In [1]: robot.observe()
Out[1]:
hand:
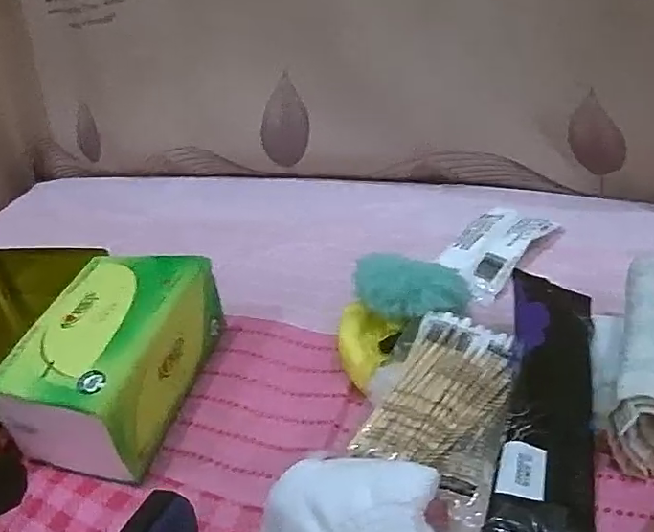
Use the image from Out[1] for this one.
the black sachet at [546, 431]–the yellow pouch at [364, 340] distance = 119 millimetres.
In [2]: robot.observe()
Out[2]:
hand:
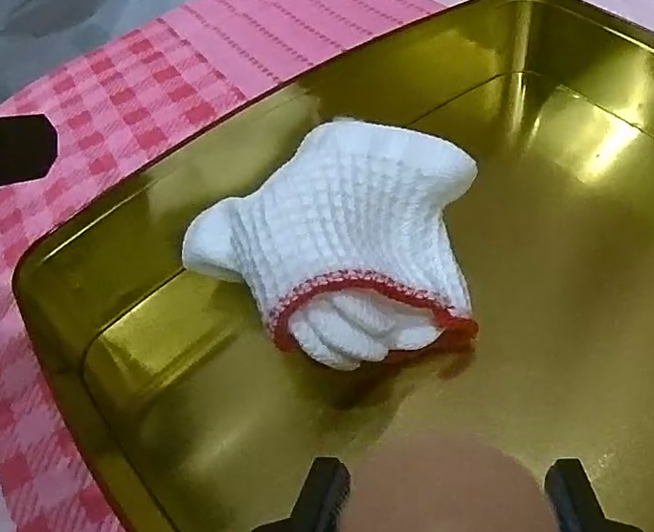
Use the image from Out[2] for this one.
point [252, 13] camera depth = 343 millimetres.
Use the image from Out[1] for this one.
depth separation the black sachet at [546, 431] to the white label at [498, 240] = 174 millimetres.
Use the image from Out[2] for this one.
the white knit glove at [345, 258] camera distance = 149 millimetres.
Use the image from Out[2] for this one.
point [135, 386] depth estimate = 180 millimetres.
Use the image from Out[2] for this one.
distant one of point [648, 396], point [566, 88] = Point [566, 88].
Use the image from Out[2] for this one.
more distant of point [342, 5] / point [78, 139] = Point [342, 5].
